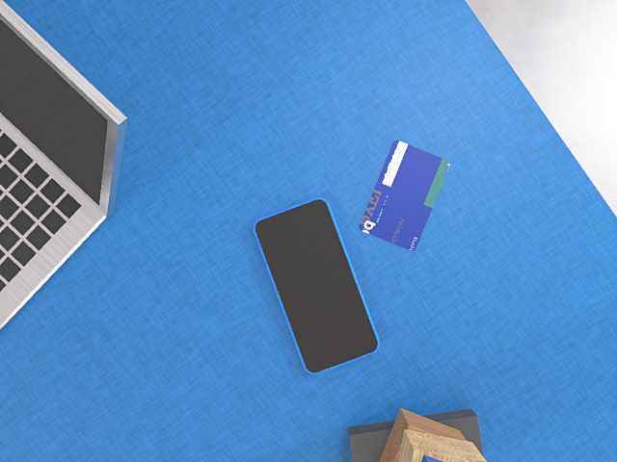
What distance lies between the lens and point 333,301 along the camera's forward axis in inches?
25.62

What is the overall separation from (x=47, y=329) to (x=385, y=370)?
11.84 inches

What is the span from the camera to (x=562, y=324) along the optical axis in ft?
2.16

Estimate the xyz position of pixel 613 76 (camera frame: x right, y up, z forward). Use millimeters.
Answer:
(587, 298, 1434)

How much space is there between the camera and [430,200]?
65.7 centimetres

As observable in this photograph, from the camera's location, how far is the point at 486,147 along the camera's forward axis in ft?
2.16

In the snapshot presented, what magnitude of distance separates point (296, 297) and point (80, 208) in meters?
0.20

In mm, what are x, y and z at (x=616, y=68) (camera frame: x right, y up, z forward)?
(592, 312, 1434)

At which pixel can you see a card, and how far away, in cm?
(404, 195), 65.7 cm

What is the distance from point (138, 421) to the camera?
2.166 ft

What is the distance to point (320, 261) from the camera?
65.0cm

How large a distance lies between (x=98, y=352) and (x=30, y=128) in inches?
7.98

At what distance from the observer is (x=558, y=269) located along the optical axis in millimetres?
659

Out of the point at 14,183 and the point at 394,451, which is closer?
the point at 394,451

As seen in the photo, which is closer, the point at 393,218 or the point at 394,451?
the point at 394,451

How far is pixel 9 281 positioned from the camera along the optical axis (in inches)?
25.44

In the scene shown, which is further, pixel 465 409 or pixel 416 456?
pixel 465 409

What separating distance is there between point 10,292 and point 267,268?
8.83 inches
